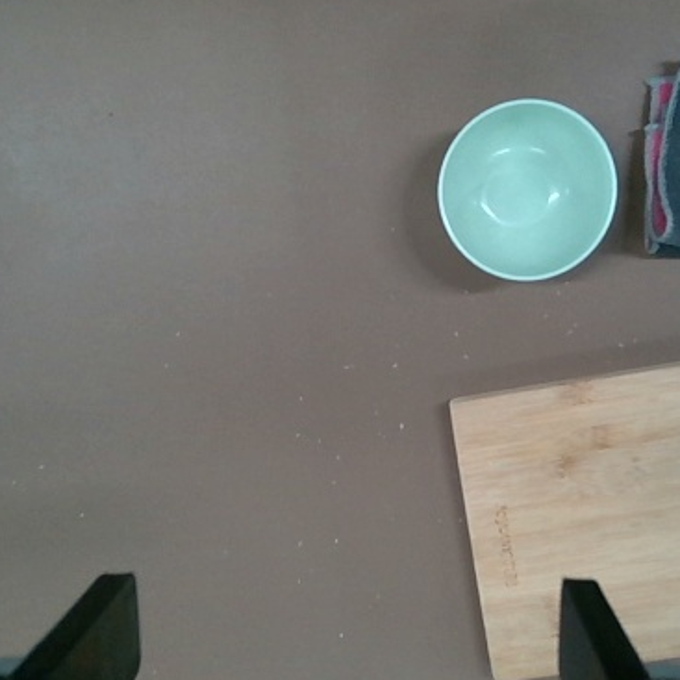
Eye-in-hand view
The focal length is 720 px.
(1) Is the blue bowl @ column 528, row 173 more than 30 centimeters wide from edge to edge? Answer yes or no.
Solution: no
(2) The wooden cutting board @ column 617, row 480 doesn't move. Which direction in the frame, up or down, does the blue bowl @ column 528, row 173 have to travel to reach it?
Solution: down
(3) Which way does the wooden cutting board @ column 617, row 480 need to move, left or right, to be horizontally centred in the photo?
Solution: left
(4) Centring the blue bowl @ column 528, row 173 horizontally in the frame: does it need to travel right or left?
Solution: left
